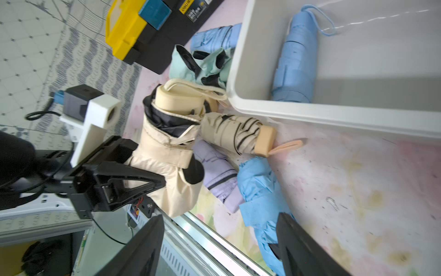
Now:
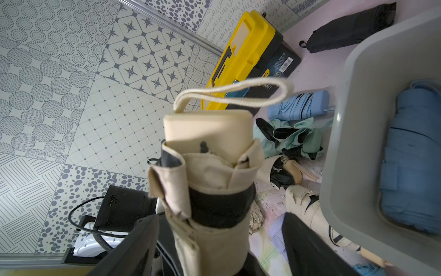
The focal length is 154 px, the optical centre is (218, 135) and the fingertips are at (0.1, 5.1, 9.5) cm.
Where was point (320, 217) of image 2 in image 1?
[228, 130]
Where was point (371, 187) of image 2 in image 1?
[267, 91]
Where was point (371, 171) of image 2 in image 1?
[268, 78]
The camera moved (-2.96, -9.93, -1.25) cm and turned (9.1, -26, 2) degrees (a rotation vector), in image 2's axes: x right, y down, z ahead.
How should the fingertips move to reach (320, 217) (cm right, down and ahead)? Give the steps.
In image 1: (228, 130)
Lens distortion: small, but non-square pixels can throw off triangulation
Depth ~ 26.8 cm
Right of the camera ~ 17.8 cm
Down from the camera ~ 13.4 cm
Offset = (right, down, depth) - fingertips = (17.8, 13.4, 26.8) - (0.1, 5.1, 9.5) = (17.7, 8.3, 17.3) cm
Between the fingers? no
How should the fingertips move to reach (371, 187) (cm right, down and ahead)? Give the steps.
In image 1: (267, 91)
Lens distortion: small, but non-square pixels can throw off triangulation
Depth ~ 20.9 cm
Right of the camera ~ 20.8 cm
Down from the camera ~ 6.6 cm
Offset = (right, down, depth) - fingertips = (20.8, 6.6, 20.9) - (0.1, 5.1, 9.5) = (20.7, 1.5, 11.4) cm
Between the fingers? no
